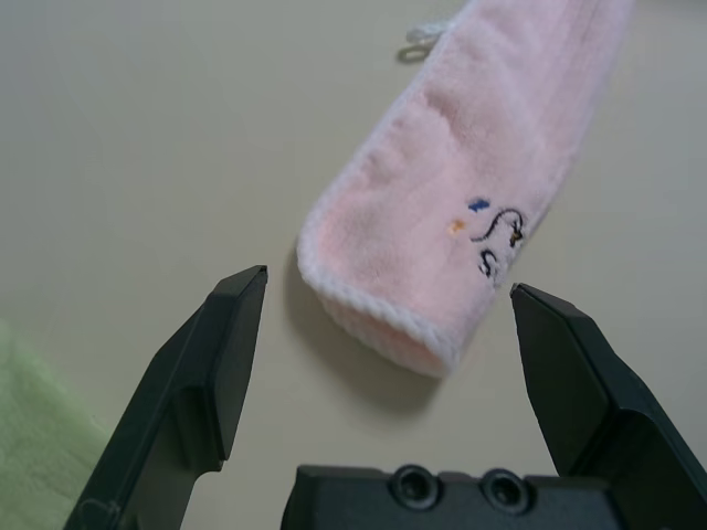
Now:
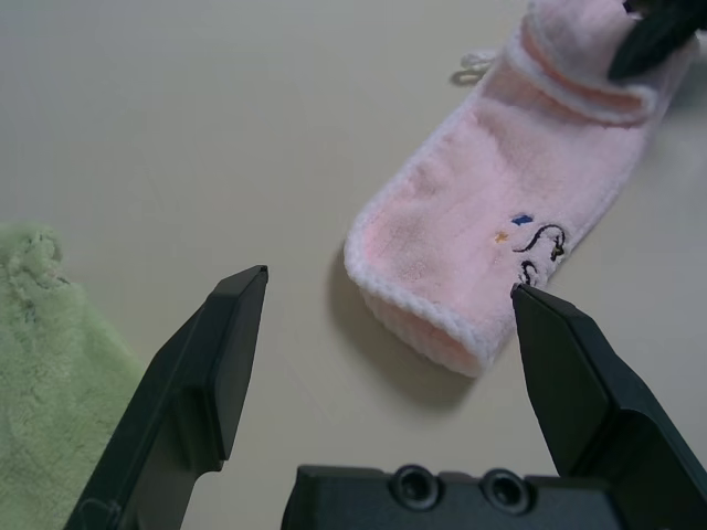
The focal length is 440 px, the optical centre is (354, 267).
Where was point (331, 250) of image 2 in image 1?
[285, 251]
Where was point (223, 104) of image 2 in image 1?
[154, 97]
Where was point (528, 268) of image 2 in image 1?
[488, 258]
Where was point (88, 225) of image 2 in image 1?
[13, 244]
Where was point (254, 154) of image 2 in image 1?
[193, 151]
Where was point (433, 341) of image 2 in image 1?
[396, 344]
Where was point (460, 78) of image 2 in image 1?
[405, 56]
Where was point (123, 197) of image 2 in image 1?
[50, 208]
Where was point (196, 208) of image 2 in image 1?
[133, 215]
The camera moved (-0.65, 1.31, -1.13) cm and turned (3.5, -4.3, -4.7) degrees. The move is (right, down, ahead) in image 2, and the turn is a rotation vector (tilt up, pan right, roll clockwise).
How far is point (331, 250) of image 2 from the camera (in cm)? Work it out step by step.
Same point in image 1: (285, 251)
Lens distortion: small
With the camera's turn undone = (285, 251) rotated by (-3.5, 4.3, 4.7) degrees = (319, 274)
Disparity in y = 274 - 250 = 24 px
Pixels from centre = 274 - 267 = 7 px
Depth = (focal length * move down - pixels from centre * move ahead) / disparity = (440 * 1.31 - 7 * (-1.13)) / 24 = (576.4 - (-7.91)) / 24 = 584.31 / 24 = 24.3 cm
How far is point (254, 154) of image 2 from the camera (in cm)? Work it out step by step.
Same point in image 1: (193, 151)
Lens distortion: small
With the camera's turn undone = (193, 151) rotated by (-3.5, 4.3, 4.7) degrees = (240, 171)
Disparity in y = 171 - 154 = 17 px
Pixels from centre = 171 - 267 = -96 px
Depth = (focal length * move down - pixels from centre * move ahead) / disparity = (440 * 1.31 - (-96) * (-1.13)) / 17 = (576.4 - 108.48) / 17 = 467.92 / 17 = 27.5 cm
